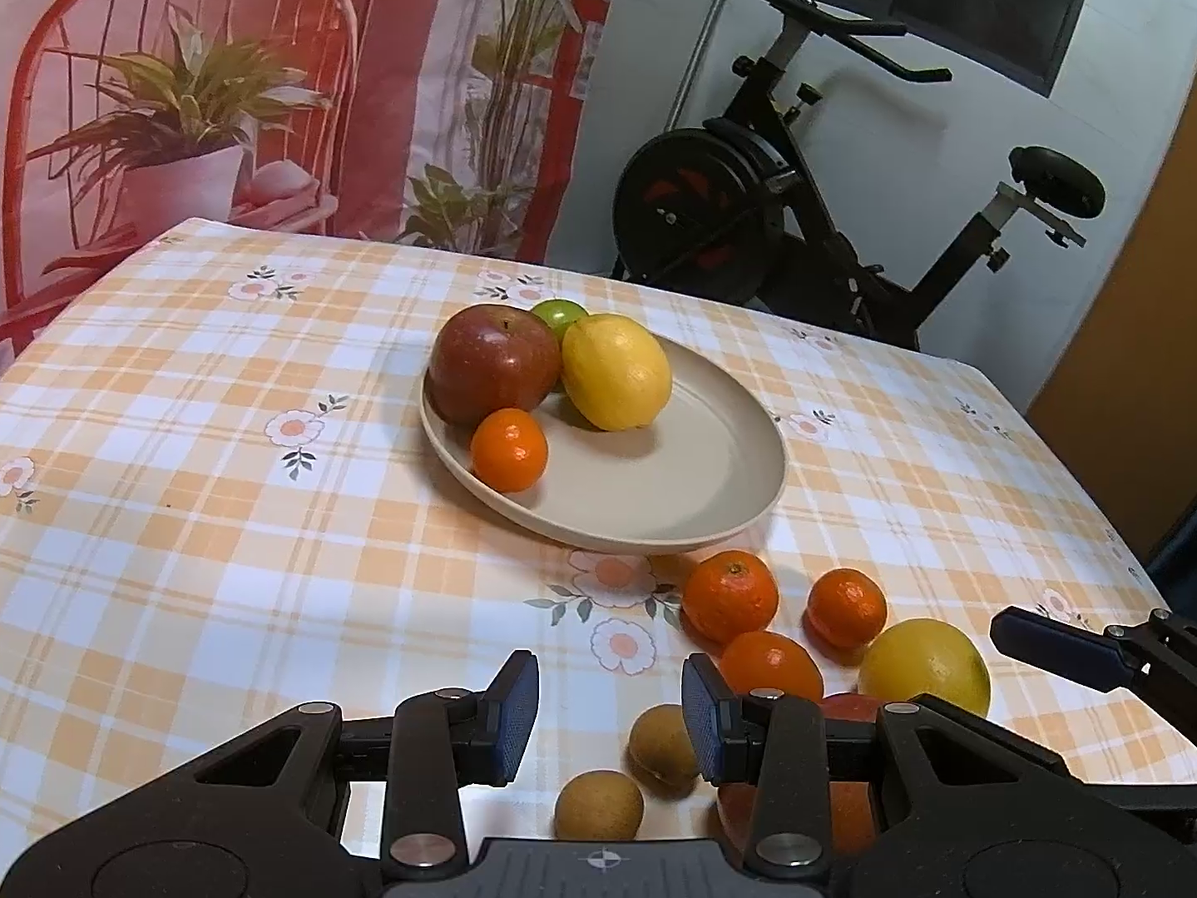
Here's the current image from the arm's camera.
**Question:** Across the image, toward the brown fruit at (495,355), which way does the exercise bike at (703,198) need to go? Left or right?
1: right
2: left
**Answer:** 2

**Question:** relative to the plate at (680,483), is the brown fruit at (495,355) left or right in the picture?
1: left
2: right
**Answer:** 1

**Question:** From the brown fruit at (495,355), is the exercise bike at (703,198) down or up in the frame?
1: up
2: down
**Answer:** 1

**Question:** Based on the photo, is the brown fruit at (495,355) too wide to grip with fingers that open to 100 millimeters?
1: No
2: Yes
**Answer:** 1

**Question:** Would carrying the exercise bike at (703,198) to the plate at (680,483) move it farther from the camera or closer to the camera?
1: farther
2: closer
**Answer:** 2

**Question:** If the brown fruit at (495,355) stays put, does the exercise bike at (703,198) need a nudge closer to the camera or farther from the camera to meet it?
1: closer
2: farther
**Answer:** 1

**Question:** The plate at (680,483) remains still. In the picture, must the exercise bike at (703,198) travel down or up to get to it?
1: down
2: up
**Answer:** 1

